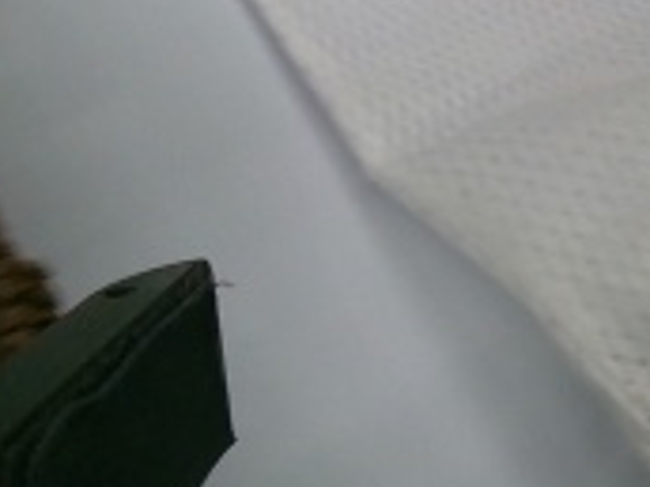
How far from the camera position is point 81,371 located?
7.4 cm

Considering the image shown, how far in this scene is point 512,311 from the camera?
0.25 meters

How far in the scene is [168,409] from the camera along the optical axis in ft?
0.27

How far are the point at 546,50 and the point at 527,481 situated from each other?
5.86 inches

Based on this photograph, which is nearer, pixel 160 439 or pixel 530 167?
pixel 160 439

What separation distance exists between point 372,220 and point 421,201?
0.02 m

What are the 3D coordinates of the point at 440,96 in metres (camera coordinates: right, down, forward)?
(0.038, -0.049, 0.270)

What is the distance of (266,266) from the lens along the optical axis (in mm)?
244

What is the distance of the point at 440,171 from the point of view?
0.26 metres

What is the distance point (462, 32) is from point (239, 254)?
110 millimetres

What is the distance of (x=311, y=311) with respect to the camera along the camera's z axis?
0.24 meters

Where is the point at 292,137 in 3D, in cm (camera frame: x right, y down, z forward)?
(-0.9, -3.2, 25.7)

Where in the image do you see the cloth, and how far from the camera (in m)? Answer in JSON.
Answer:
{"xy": [561, 16], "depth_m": 0.290}

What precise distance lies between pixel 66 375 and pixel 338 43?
21.2 cm

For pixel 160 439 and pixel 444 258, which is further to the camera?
pixel 444 258

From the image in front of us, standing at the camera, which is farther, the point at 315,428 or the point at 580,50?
the point at 580,50

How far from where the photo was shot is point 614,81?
0.898ft

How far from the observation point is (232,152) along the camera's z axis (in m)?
0.25
